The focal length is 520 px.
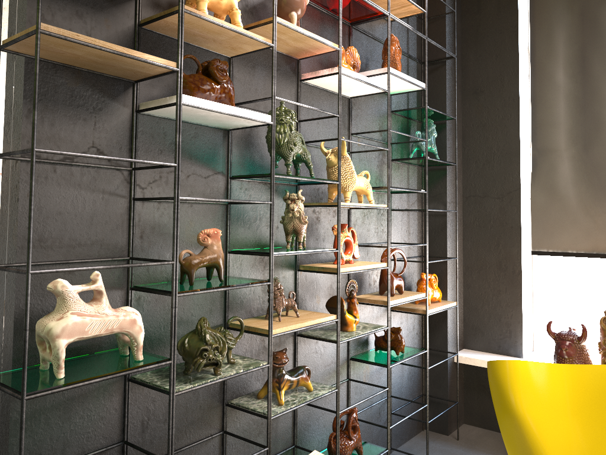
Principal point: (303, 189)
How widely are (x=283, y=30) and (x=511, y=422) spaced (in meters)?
2.07

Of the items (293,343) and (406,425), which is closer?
(293,343)

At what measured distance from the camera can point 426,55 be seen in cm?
343

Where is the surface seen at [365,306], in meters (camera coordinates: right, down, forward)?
(0.39, 0.73, 3.27)

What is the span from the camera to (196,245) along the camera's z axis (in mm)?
2229

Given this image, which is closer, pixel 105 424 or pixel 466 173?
pixel 105 424

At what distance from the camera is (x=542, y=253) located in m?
3.70

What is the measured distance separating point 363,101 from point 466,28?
141 cm

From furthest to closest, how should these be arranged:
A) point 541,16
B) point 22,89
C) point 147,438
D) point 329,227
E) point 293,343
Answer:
point 541,16, point 329,227, point 293,343, point 147,438, point 22,89

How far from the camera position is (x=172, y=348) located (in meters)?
1.79

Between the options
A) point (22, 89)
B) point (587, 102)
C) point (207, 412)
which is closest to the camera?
point (22, 89)

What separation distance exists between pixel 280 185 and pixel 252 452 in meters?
1.28

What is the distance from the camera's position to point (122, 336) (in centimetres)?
180

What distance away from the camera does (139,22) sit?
203 cm

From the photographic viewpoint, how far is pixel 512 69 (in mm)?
3896

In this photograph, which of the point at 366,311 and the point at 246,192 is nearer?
the point at 246,192

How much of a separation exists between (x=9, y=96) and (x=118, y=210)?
0.52 m

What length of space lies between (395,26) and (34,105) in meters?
2.78

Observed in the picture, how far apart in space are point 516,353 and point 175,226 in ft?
9.78

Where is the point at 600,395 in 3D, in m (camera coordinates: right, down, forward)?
(1.35, 0.93, 2.36)

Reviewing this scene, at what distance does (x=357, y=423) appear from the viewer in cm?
281

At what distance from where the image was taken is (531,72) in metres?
3.83

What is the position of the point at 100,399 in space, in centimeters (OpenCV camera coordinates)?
(-72, 75, 187)
